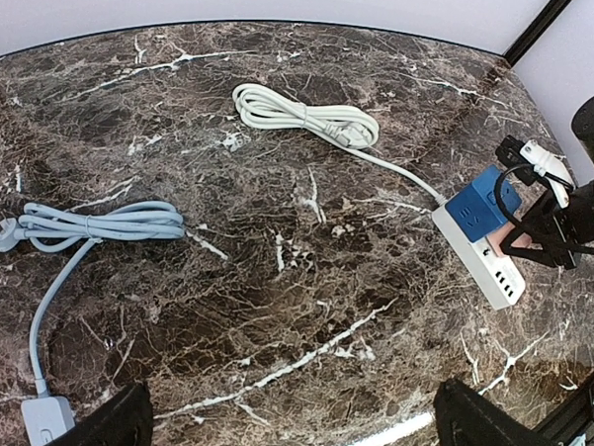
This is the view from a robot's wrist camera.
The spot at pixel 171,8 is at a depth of 0.441 m.
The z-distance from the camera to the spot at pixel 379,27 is 0.581 m.
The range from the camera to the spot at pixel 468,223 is 0.358 m.
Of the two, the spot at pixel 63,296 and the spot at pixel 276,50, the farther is the spot at pixel 276,50.
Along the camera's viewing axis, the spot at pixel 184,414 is 0.261 m out.
